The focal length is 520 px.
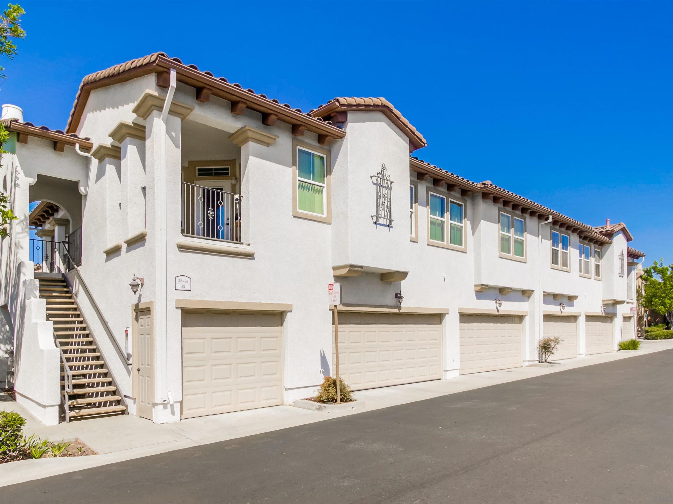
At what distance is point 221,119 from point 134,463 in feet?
22.3

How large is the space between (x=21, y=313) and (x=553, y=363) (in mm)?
18098

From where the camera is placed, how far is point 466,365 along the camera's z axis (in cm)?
1725

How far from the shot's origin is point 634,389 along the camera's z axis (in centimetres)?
1360

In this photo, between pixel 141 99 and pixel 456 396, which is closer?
pixel 141 99

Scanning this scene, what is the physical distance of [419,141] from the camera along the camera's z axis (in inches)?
568

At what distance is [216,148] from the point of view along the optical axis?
12685 millimetres

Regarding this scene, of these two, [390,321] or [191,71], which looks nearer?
[191,71]

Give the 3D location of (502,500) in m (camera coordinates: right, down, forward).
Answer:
(1.71, 2.58, 5.43)

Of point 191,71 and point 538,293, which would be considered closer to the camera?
point 191,71

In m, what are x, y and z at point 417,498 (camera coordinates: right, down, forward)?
(0.86, 2.60, 5.53)

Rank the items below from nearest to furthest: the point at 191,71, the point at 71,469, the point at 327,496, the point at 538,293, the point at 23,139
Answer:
the point at 327,496 → the point at 71,469 → the point at 191,71 → the point at 23,139 → the point at 538,293

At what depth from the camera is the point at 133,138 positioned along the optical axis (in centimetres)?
1105

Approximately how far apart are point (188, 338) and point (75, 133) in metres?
8.05

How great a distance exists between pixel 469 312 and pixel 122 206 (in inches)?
438

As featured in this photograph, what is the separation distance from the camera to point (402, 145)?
1378 centimetres

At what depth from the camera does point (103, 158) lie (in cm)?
1228

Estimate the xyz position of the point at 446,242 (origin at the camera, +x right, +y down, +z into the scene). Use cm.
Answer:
(349, -31, 1660)

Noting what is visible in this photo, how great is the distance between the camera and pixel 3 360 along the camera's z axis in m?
13.8

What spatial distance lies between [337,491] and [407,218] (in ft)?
29.0

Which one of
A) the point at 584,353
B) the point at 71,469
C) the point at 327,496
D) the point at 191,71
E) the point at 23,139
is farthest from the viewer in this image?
the point at 584,353

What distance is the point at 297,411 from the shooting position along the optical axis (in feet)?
35.2

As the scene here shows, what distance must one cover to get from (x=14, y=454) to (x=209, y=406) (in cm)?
378
